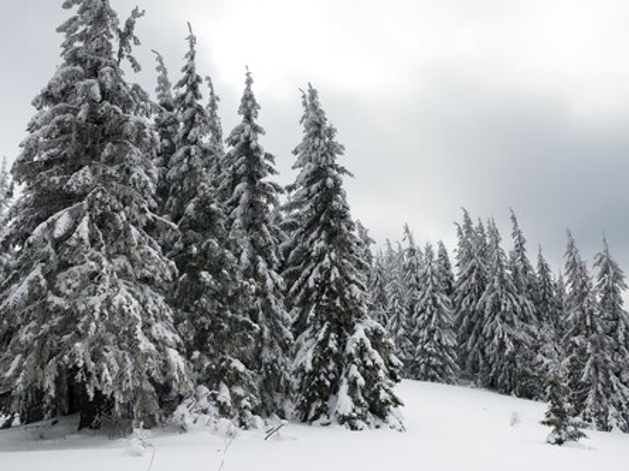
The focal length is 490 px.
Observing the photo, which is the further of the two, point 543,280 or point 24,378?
point 543,280

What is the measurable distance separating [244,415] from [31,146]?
10.4 meters

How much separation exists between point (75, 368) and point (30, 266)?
136 inches

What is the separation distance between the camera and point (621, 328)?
36.3 metres

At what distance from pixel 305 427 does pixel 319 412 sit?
144 cm

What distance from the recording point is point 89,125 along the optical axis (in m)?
15.3

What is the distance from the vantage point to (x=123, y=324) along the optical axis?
13.5 meters

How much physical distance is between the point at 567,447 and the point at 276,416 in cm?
1083

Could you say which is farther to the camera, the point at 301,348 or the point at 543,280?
the point at 543,280

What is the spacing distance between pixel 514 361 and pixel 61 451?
38315mm

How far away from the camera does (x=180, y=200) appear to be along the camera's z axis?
63.5ft

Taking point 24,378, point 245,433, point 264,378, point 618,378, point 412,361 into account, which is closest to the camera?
point 24,378

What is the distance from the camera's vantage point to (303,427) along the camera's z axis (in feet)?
61.8

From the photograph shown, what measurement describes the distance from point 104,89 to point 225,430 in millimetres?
10972

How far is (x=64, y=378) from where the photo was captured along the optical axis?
1543 centimetres

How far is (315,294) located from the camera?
843 inches

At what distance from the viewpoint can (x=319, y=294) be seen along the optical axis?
21449mm

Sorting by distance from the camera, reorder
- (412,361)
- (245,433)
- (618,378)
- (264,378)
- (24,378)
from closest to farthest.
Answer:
(24,378) < (245,433) < (264,378) < (618,378) < (412,361)

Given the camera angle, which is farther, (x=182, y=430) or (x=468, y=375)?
(x=468, y=375)

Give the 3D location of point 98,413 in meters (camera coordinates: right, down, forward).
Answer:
(-6.70, 5.57, 16.21)

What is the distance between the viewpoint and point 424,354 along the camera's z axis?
45.4 meters

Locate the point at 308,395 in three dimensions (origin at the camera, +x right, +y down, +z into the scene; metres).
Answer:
(-0.22, 6.55, 20.50)

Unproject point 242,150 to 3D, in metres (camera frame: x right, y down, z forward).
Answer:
(-3.15, -3.79, 22.18)
